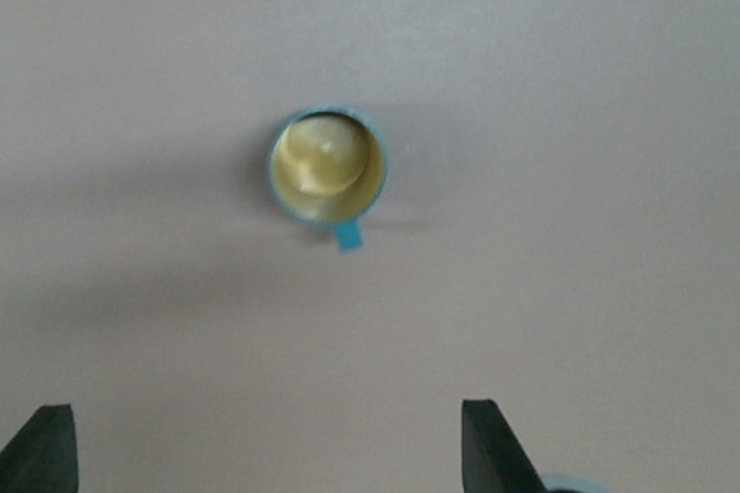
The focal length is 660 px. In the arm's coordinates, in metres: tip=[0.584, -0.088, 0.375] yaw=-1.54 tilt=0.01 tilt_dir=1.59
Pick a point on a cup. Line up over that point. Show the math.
Cup: pixel (329, 151)
Where the gripper would land: (300, 195)
Offset right in the picture ≈ 0.024 m
Offset up in the picture ≈ 0.035 m
Picture right, in the arm's axes = (cos(yaw), sin(yaw)) = (cos(-1.54), sin(-1.54)) = (0.031, -1.000)
Picture up, in the arm's axes = (-sin(yaw), cos(yaw)) = (1.000, 0.031)
Move = offset right × picture right + offset up × picture up = 0.024 × (0.031, -1.000) + 0.035 × (1.000, 0.031) = (0.036, -0.023) m
New position = tip + move = (0.584, -0.088) + (0.036, -0.023) = (0.620, -0.111) m
Distance to move = √(0.036² + (-0.023)²) = 0.043 m
Lined up to begin with (within 0.02 m)? 0.043 ≥ 0.02, so no
